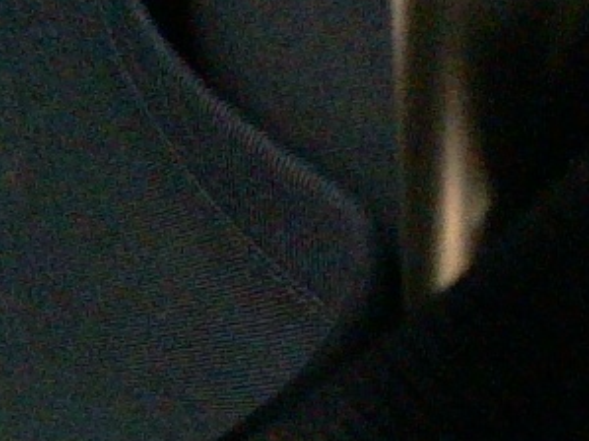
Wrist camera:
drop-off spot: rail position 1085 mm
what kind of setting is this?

somewhere very dimly lit

For this image, determine the depth of the shiny brass-coloured rod at (458, 69). Report lengths in centimeters. Number only.

6.9

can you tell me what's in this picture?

it's a dark, grainy close-up of dark fabric with a ribbed, stitched edge, next to a shiny brass-coloured upright thing.

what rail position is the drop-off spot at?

the drop-off spot is at 1085 mm.

Taking depth into account, what's the distance between the surface at (528, 67) and the surface at (566, 233)? Report lengths in centimeters. Number only.

1.7

